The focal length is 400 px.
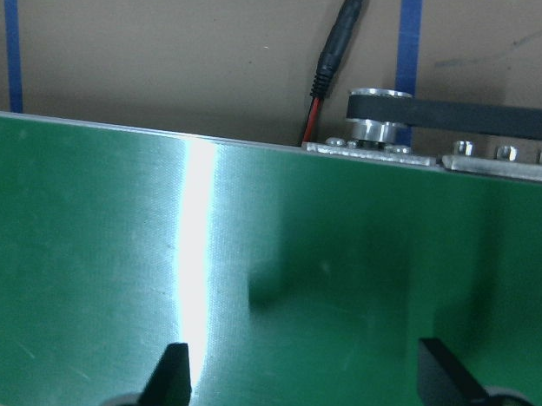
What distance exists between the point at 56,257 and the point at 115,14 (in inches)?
5.77

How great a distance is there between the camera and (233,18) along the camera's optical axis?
0.221m

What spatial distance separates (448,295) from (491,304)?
1.5 cm

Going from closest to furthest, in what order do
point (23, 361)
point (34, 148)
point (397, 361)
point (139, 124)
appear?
point (397, 361)
point (34, 148)
point (23, 361)
point (139, 124)

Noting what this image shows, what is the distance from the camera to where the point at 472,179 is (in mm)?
137

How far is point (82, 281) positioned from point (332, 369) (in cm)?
12.0

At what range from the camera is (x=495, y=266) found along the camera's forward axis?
0.464 feet

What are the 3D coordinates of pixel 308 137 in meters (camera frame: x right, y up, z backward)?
(0.020, 0.035, -0.215)

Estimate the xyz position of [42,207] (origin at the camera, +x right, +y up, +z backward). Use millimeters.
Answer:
(-107, -2, -188)

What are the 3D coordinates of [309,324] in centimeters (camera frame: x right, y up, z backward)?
(1.6, -4.9, -16.3)

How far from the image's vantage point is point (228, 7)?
0.221m

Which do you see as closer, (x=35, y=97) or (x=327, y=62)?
(x=327, y=62)

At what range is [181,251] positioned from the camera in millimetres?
173

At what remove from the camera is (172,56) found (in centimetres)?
23.3

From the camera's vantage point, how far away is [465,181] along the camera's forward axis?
0.138 m

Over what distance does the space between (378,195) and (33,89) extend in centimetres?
23.5

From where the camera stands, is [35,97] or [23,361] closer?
[23,361]

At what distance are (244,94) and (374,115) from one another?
0.086 meters

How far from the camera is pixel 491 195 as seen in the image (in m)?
0.137

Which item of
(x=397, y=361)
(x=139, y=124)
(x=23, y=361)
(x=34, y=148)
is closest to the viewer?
(x=397, y=361)

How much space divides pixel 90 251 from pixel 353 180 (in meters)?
0.123

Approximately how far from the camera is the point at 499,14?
0.189m
